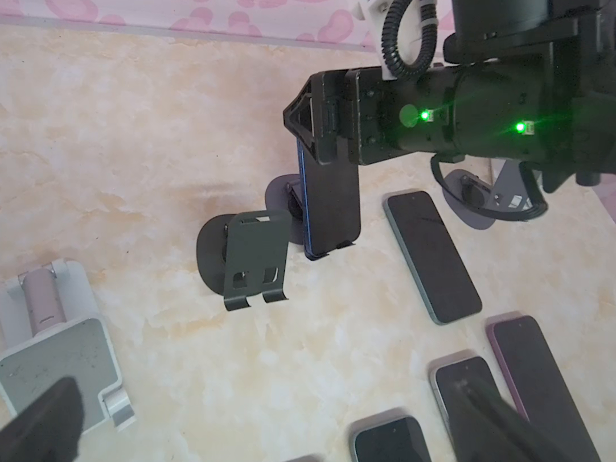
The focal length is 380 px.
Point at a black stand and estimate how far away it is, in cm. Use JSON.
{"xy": [240, 242], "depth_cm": 32.2}
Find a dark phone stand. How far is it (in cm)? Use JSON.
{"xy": [505, 197], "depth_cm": 46.9}
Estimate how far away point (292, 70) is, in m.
0.544
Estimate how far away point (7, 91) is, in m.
0.401
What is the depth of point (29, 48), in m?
0.436
